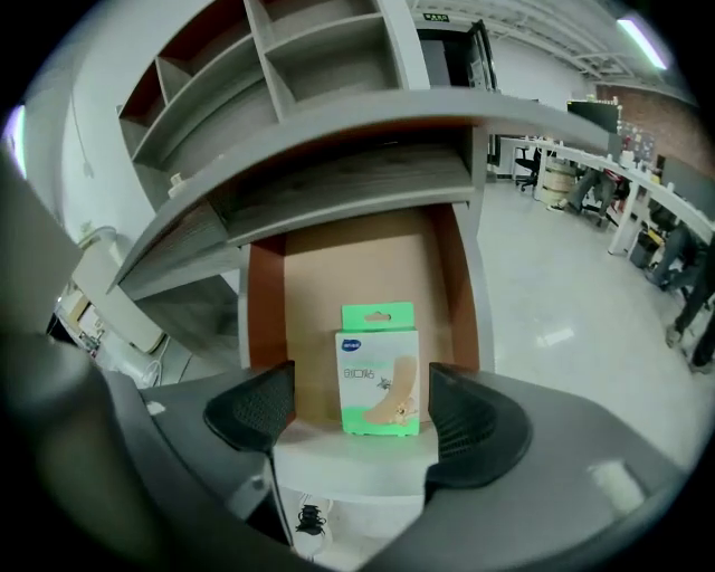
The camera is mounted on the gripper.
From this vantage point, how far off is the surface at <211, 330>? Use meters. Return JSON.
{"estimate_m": 0.609}

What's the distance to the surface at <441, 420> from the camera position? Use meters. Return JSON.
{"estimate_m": 0.070}

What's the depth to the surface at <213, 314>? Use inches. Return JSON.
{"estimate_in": 24.9}

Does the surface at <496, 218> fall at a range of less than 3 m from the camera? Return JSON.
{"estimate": true}

